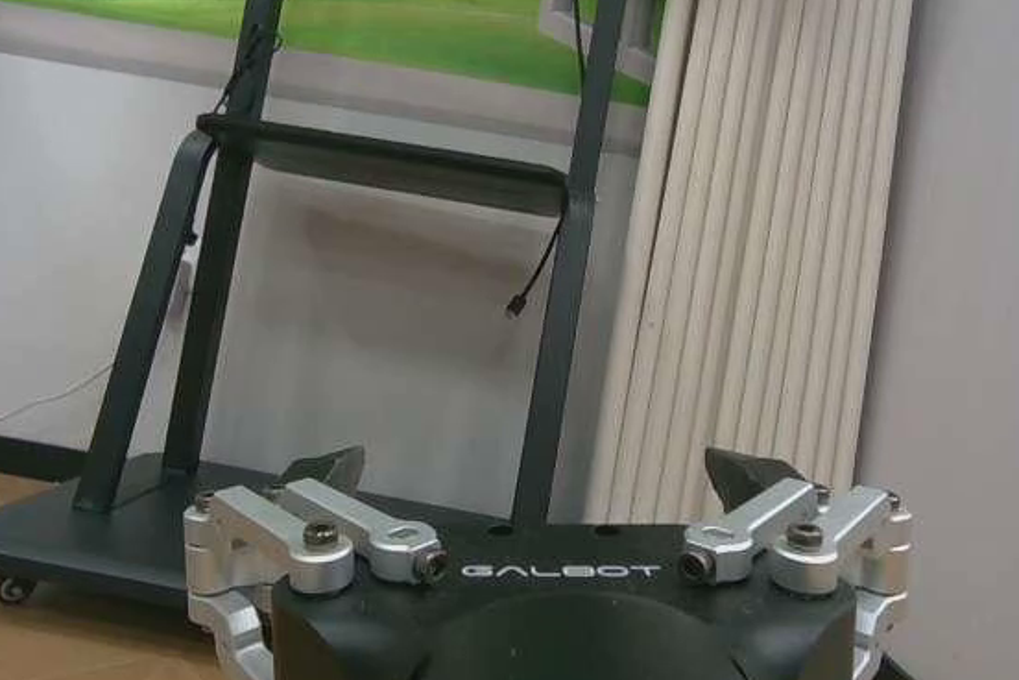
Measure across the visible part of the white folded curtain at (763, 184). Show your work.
Actual size ~ 36.5 cm
Opposite edges: (640, 164), (886, 204)
Size in pixels = sqrt((886 - 640)**2 + (204 - 164)**2) = 249 px
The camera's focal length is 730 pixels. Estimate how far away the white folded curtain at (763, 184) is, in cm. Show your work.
Depth = focal length * actual size / size in pixels = 730 * 36.5 / 249 = 107.0 cm
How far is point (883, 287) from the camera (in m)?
1.071
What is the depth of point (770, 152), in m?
1.050
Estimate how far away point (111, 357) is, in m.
1.199
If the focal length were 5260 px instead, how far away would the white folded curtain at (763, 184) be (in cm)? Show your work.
Depth = focal length * actual size / size in pixels = 5260 * 36.5 / 249 = 771.0 cm
